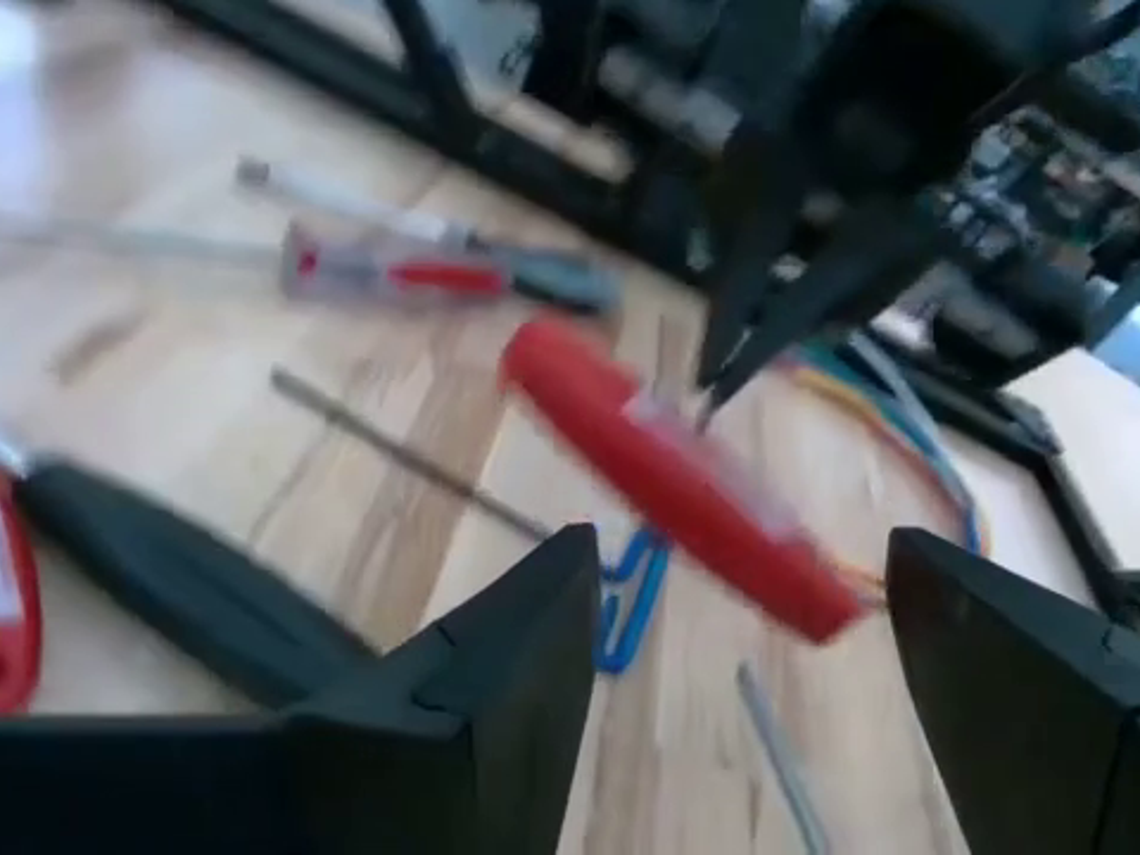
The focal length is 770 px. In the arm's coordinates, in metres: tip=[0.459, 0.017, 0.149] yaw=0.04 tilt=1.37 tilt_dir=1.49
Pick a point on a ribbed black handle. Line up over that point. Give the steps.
Ribbed black handle: at (184, 580)
Spot straight below the gripper: below the picture
Gap right in the picture ≈ -0.091 m
Gap up in the picture ≈ 0.065 m
Picture right, in the arm's axes = (cos(yaw), sin(yaw)) = (cos(0.04), sin(0.04)) = (0.999, 0.040)
Picture up, in the arm's axes = (-sin(yaw), cos(yaw)) = (-0.040, 0.999)
Move = gap right × picture right + gap up × picture up = -0.091 × (0.999, 0.040) + 0.065 × (-0.040, 0.999) = (-0.094, 0.061) m
New position = tip + move = (0.459, 0.017) + (-0.094, 0.061) = (0.365, 0.078) m
Length of the move = √((-0.094)² + 0.061²) = 0.112 m
Lined up already (within 0.02 m)? 0.112 ≥ 0.02, so no
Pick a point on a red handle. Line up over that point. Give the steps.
Red handle: at (670, 471)
Spot straight below the gripper: below the picture
Gap right in the picture ≈ -0.013 m
Gap up in the picture ≈ 0.015 m
Picture right, in the arm's axes = (cos(yaw), sin(yaw)) = (cos(0.04), sin(0.04)) = (0.999, 0.040)
Picture up, in the arm's axes = (-sin(yaw), cos(yaw)) = (-0.040, 0.999)
Move = gap right × picture right + gap up × picture up = -0.013 × (0.999, 0.040) + 0.015 × (-0.040, 0.999) = (-0.014, 0.014) m
New position = tip + move = (0.459, 0.017) + (-0.014, 0.014) = (0.445, 0.031) m
Length of the move = √((-0.014)² + 0.014²) = 0.01980 m
Lined up already (within 0.02 m)? 0.01980 < 0.02, so yes
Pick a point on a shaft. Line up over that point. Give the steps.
Shaft: at (305, 395)
Spot straight below the gripper: below the picture
Gap right in the picture ≈ -0.100 m
Gap up in the picture ≈ 0.174 m
Picture right, in the arm's axes = (cos(yaw), sin(yaw)) = (cos(0.04), sin(0.04)) = (0.999, 0.040)
Picture up, in the arm's axes = (-sin(yaw), cos(yaw)) = (-0.040, 0.999)
Move = gap right × picture right + gap up × picture up = -0.100 × (0.999, 0.040) + 0.174 × (-0.040, 0.999) = (-0.107, 0.170) m
New position = tip + move = (0.459, 0.017) + (-0.107, 0.170) = (0.352, 0.187) m
Length of the move = √((-0.107)² + 0.170²) = 0.201 m
Lined up already (within 0.02 m)? 0.201 ≥ 0.02, so no
